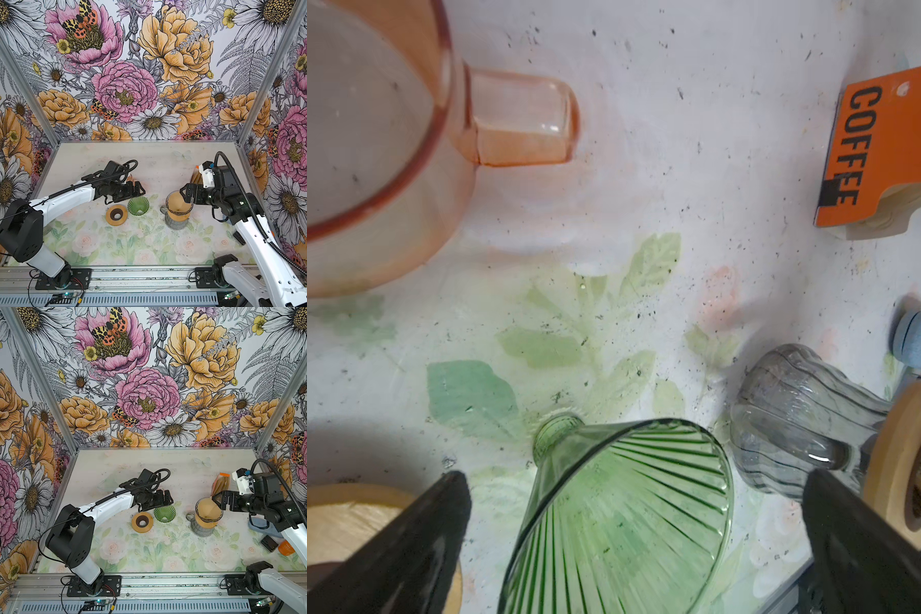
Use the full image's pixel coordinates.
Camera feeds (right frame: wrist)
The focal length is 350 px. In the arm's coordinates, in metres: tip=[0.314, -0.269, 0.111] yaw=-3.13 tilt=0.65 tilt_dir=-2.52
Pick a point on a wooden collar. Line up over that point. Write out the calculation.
Wooden collar: at (905, 457)
Spot straight below the gripper: (532, 384)
Gap right in the picture: about 0.158 m
Gap up in the picture: about -0.035 m
Picture right, in the arm's axes = (cos(yaw), sin(yaw)) = (cos(-3.13), sin(-3.13)) = (-1.000, -0.012)
Picture up, in the arm's axes = (-sin(yaw), cos(yaw)) = (0.012, -1.000)
Move = gap right * picture right + gap up * picture up = 0.158 * (-1.000, -0.012) + (-0.035) * (0.012, -1.000) = (-0.158, 0.033) m
Target = tip + move = (0.314, -0.269) + (-0.158, 0.033) = (0.156, -0.236) m
Length of the move = sqrt((-0.158)^2 + 0.033^2) = 0.161 m
Lined up before moving (within 0.02 m)? 0.161 >= 0.02, so no
